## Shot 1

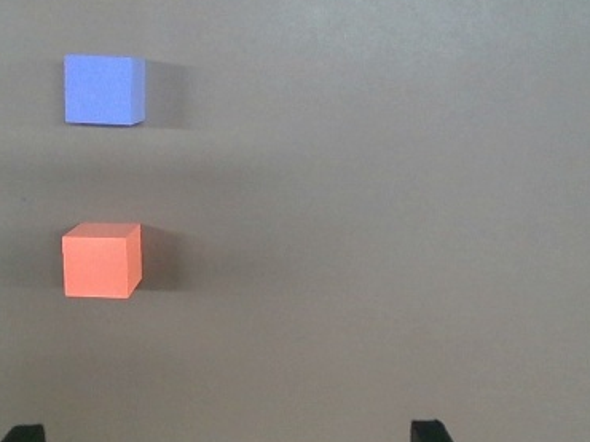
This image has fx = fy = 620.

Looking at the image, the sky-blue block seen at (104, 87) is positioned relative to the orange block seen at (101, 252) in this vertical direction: up.
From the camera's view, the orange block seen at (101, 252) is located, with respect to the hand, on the left.
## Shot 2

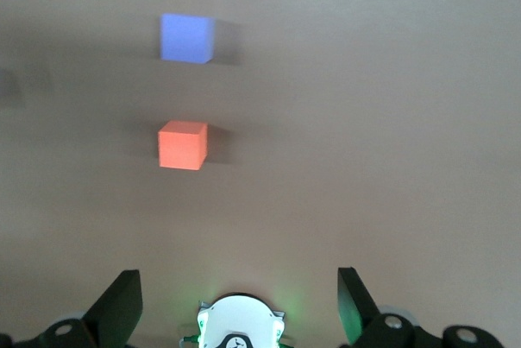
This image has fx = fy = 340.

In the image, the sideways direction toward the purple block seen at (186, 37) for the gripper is left.
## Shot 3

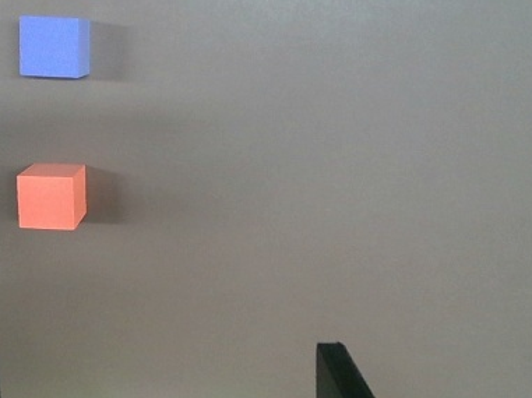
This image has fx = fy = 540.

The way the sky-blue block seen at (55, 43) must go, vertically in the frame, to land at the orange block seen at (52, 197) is down.
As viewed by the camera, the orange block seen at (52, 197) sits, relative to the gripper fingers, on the left.
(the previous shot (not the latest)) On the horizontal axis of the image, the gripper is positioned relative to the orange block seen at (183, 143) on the right.
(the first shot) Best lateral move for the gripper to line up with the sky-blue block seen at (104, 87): left.
